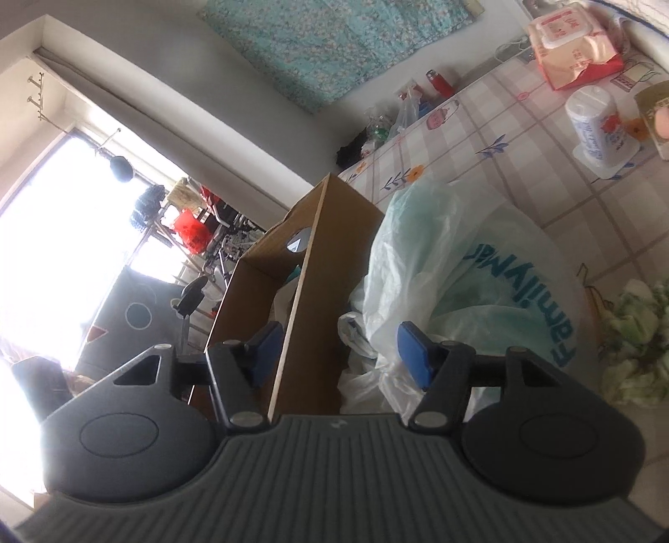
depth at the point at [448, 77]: 1.60 metres
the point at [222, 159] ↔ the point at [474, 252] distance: 1.78 metres
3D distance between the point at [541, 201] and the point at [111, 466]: 0.35 metres
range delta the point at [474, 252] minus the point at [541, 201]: -0.06 metres
